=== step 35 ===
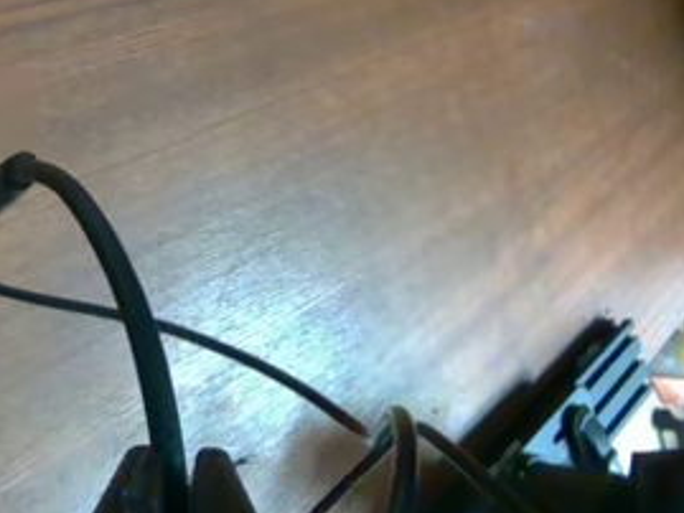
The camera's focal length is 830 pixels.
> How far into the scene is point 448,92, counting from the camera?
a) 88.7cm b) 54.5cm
b
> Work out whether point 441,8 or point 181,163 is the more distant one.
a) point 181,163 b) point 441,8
b
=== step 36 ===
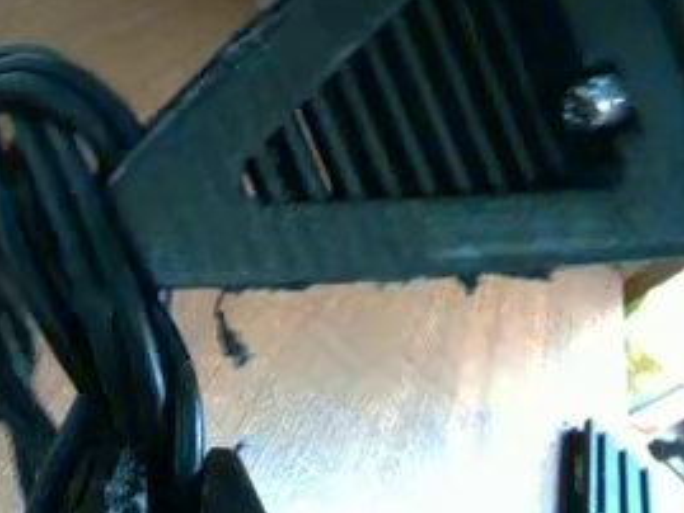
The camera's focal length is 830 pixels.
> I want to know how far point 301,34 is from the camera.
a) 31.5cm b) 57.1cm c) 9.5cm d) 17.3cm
c
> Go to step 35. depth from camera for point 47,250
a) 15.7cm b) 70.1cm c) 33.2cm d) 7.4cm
c
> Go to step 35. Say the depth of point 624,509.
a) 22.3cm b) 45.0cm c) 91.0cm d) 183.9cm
b
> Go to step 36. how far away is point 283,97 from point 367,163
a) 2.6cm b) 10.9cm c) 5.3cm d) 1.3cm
d
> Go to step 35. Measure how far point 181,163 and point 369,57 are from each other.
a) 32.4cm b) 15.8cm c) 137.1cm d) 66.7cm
b
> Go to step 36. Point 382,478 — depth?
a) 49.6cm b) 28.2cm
a
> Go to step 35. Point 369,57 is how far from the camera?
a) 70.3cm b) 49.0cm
b
